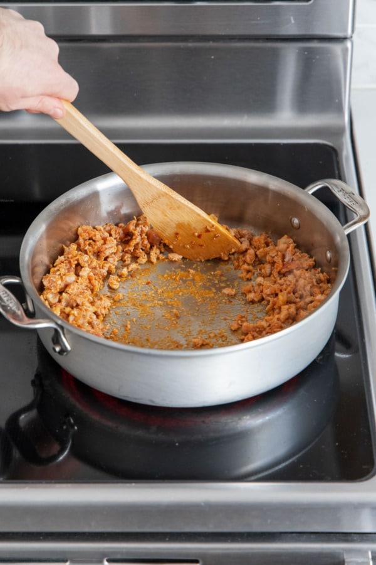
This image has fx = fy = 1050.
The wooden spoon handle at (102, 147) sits 0.883 metres from the camera.
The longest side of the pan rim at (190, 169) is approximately 0.278 metres.
